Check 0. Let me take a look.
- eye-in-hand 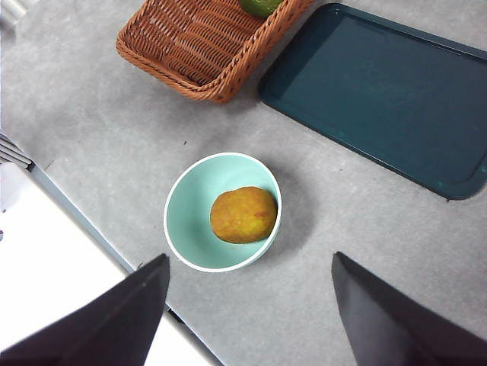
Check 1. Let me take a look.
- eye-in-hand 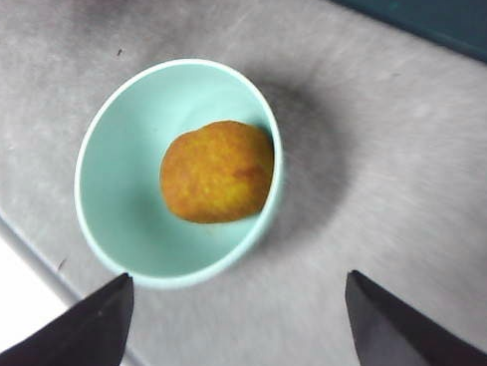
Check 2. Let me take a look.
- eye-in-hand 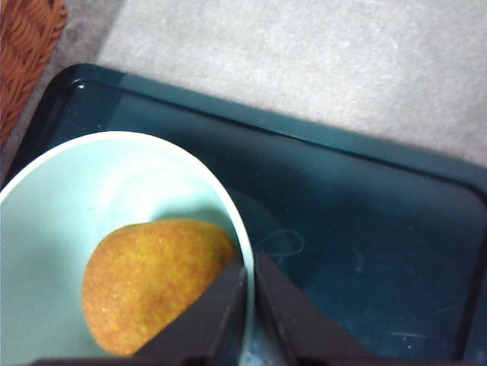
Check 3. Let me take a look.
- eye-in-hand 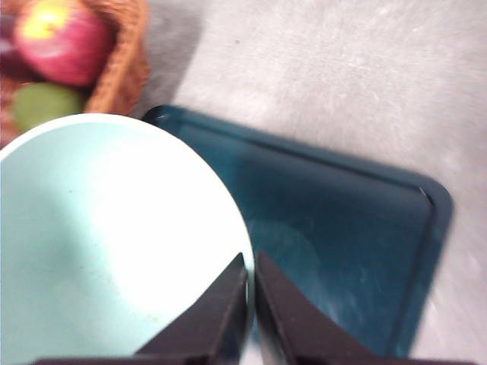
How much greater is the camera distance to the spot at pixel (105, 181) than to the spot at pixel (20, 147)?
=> 3.1cm.
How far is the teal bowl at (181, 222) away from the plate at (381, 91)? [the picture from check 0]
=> 26.1cm.
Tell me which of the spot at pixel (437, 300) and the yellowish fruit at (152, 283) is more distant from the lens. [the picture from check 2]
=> The spot at pixel (437, 300).
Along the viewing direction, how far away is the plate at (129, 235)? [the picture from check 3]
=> 17.5cm.
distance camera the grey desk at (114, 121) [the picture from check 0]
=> 48.7cm.
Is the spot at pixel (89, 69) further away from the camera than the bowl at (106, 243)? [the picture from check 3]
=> Yes.
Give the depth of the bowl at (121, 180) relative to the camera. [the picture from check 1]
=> 26.8cm.
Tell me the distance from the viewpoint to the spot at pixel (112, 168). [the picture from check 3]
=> 15.8cm.
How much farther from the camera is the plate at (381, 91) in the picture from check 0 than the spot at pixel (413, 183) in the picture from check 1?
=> 14.2cm.
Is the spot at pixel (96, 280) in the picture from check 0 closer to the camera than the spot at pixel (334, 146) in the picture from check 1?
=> No.
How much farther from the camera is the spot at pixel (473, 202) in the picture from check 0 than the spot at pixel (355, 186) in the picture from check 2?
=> 15.0cm.
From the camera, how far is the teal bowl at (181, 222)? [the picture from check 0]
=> 35.7cm.
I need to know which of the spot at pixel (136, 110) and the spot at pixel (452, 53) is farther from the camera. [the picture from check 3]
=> The spot at pixel (136, 110).
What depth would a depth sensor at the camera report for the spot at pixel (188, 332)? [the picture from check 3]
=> 7.4cm.
